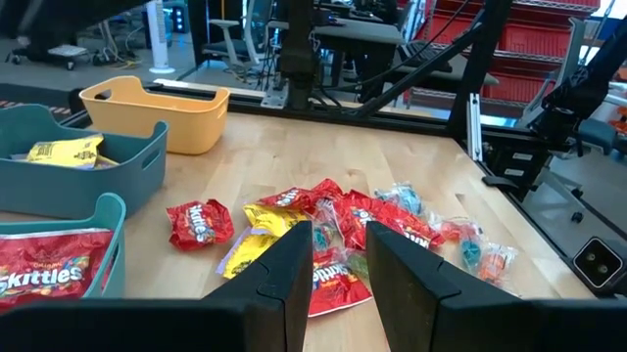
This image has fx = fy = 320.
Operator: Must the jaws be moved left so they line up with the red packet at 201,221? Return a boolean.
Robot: True
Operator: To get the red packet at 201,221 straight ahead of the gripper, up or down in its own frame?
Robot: It's down in the gripper's frame.
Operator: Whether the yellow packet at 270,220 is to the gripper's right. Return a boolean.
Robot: False
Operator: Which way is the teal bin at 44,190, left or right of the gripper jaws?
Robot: I'm going with left.
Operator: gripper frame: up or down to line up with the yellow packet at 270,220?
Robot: The gripper should go down.
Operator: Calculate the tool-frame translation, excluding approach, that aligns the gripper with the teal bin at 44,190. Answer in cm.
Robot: Move the gripper 28.3 cm to the left and 6.2 cm down.
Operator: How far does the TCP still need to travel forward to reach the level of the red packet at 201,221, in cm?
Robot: About 21.5 cm, forward only.
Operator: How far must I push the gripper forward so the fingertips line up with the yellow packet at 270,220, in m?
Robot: The yellow packet at 270,220: 0.229 m.
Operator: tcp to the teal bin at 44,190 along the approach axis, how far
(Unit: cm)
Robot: Roughly 19.5 cm.
